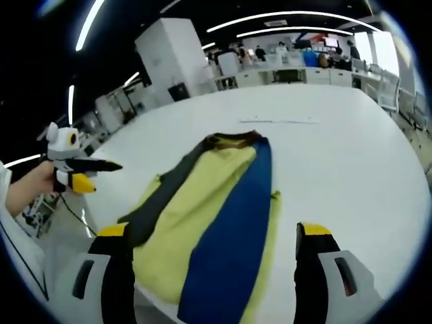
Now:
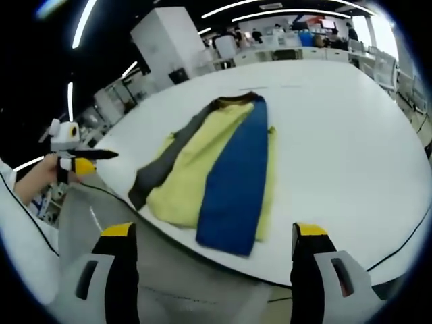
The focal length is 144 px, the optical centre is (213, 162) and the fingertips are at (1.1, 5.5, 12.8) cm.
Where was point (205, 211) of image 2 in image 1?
[188, 289]
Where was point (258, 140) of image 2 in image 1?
[259, 208]
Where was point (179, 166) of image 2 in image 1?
[162, 228]
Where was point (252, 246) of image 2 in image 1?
[239, 323]
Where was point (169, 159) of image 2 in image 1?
[151, 214]
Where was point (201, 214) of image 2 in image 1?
[184, 290]
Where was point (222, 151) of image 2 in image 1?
[213, 220]
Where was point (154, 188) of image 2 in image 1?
[134, 248]
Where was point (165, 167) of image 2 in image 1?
[149, 220]
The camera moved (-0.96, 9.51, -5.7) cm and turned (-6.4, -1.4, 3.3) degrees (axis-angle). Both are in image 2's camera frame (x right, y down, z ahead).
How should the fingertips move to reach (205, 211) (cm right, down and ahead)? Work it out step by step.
Same point in image 1: (188, 289)
Lens distortion: too large to triangulate
Estimated depth ≈ 21.2 cm
Right of the camera ≈ -1.3 cm
Down from the camera ≈ 7.6 cm
Offset = (right, down, depth) − fingertips = (-1.3, 7.6, 21.2) − (1.1, 5.5, 12.8) = (-2.4, 2.1, 8.4) cm
Would closing now pinch that exact spot? no
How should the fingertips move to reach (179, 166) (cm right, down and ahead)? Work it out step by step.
Same point in image 1: (162, 228)
Lens distortion: too large to triangulate
Estimated depth ≈ 31.1 cm
Right of the camera ≈ -7.6 cm
Down from the camera ≈ 0.9 cm
Offset = (right, down, depth) − fingertips = (-7.6, 0.9, 31.1) − (1.1, 5.5, 12.8) = (-8.7, -4.6, 18.3) cm
Would closing now pinch that exact spot? no
